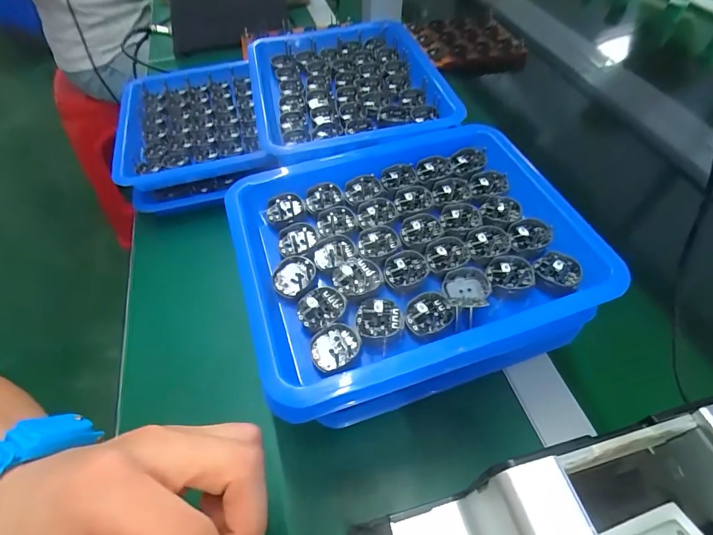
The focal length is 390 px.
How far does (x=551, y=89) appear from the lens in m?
1.17

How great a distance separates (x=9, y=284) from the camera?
163.9 cm

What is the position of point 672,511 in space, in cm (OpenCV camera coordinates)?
(12.3, 9.5, 15.3)

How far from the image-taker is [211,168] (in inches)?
15.64

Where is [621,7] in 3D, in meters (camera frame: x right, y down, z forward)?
(0.537, -0.527, 0.800)

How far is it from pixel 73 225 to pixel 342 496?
1.84m

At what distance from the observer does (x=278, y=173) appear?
29.1cm

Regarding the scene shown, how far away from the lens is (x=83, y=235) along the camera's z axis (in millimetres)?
1652

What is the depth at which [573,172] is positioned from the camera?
154.3 centimetres

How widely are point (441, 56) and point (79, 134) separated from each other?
1.05 metres

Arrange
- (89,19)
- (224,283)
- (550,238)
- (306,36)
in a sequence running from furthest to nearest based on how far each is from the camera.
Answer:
(89,19), (224,283), (306,36), (550,238)

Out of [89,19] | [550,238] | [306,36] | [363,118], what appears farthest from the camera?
[89,19]

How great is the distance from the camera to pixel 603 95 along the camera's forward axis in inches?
48.07

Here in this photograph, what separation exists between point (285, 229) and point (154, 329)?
0.42m

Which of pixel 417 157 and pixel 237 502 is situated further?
pixel 417 157

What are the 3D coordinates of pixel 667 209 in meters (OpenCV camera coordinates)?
(0.790, -0.147, 1.000)

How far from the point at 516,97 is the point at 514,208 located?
1.07m

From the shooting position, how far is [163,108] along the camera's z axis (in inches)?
19.13

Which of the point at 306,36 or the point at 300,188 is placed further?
the point at 306,36

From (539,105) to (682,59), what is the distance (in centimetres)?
34.6

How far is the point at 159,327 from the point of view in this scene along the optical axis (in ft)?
1.90

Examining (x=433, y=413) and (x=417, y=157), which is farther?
(x=417, y=157)

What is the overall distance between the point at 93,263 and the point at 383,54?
1709mm
